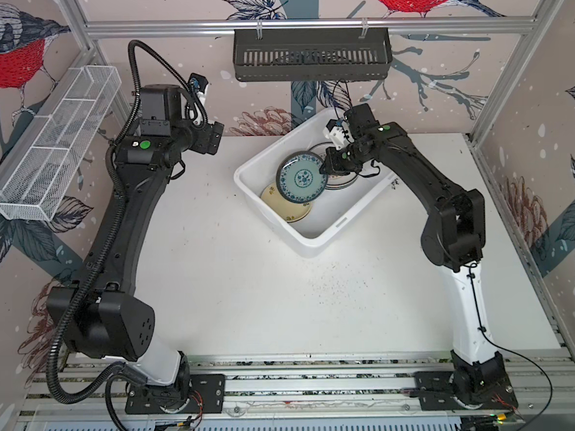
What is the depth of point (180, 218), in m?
1.014
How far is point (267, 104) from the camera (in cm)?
118.4
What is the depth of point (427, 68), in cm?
108.1
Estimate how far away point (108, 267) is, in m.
0.438
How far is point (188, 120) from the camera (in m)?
0.670
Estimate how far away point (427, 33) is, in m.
0.994
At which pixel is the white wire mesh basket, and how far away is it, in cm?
(40, 182), 72.5 cm
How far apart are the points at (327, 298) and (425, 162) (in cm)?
42.7
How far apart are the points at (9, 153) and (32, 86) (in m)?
0.164
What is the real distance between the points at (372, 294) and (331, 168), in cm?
33.4
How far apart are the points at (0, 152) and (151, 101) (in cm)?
39.2
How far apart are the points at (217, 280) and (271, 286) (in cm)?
14.0
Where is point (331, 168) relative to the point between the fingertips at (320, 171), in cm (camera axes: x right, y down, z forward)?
1.9, -0.8, -11.2
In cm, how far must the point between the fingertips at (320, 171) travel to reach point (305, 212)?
12.8
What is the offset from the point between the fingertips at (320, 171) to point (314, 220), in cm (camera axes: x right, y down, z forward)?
-1.4, 13.8, 3.4
